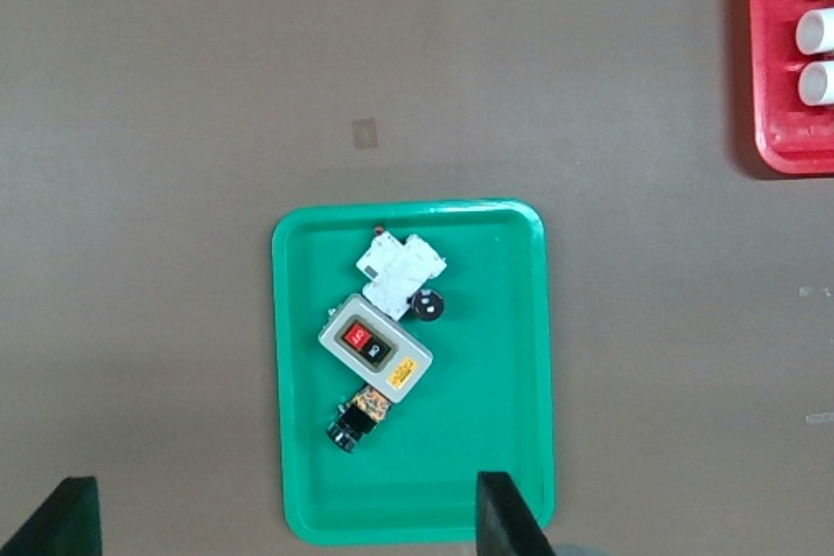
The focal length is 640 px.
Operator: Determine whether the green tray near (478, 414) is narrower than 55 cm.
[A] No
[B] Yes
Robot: B
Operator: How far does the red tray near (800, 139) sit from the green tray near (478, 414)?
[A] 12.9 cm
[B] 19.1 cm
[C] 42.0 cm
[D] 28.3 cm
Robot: C
